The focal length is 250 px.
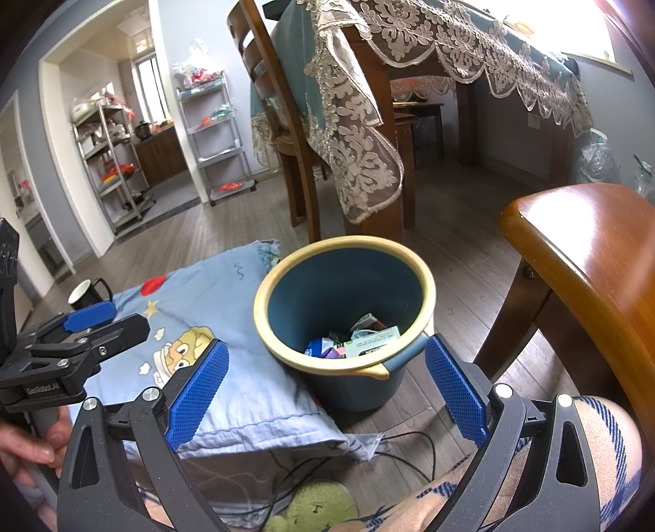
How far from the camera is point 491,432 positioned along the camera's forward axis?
5.2cm

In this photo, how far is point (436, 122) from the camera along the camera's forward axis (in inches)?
55.74

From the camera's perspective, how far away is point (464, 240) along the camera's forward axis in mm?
812

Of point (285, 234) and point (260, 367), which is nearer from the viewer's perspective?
point (260, 367)

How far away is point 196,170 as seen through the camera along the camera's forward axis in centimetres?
153.5

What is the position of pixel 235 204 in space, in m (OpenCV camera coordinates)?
(-0.593, -0.422, 1.499)

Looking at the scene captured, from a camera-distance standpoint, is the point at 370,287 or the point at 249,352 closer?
the point at 249,352

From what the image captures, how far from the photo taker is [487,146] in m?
1.245

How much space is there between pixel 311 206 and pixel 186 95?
1.279 m

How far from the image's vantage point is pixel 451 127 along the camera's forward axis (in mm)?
1433

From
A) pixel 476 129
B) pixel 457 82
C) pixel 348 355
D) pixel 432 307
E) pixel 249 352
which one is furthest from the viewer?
pixel 476 129

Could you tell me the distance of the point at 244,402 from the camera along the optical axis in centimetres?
26.6

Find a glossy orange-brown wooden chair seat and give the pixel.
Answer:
(593, 266)

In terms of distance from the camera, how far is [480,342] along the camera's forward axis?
511 millimetres

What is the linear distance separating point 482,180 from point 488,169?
0.258m

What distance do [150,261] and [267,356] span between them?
1.274 metres

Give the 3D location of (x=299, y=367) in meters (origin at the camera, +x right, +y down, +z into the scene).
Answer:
(-0.033, 0.110, 0.272)

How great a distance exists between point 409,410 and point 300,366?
30.3 cm
